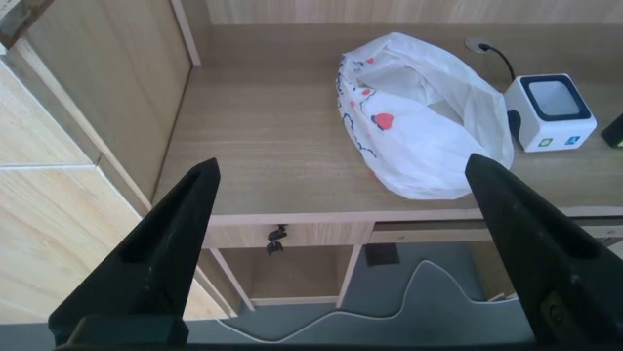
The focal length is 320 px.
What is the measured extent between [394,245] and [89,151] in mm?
1025

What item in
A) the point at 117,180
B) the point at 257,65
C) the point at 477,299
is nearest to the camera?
the point at 117,180

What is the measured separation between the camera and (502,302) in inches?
41.10

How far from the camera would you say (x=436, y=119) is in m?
0.392

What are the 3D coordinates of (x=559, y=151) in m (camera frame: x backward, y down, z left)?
(-0.517, -0.040, -0.406)

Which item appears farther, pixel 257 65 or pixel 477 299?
pixel 477 299

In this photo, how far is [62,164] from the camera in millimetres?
341

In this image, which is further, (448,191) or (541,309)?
(448,191)

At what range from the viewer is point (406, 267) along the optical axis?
1116mm

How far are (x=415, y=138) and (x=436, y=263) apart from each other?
870mm

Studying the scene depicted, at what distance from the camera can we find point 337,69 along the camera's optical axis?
621 mm

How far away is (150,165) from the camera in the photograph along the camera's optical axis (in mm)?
452

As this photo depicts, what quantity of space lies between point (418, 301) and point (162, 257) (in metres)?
1.119

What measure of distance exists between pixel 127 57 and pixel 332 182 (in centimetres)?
31.2

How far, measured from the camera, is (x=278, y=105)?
0.562 m

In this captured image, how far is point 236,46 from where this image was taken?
0.658 meters

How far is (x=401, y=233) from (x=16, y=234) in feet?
1.933

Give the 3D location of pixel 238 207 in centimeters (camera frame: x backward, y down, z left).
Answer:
(-44.3, 4.6, 10.1)

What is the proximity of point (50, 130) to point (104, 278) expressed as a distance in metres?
0.309

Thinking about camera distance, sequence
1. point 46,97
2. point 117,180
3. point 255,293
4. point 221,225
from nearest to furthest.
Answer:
point 46,97
point 117,180
point 221,225
point 255,293

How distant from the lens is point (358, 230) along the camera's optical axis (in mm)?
514

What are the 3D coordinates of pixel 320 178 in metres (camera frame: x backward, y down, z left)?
(-0.474, 0.006, -0.014)

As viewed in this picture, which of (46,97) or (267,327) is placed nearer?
(46,97)
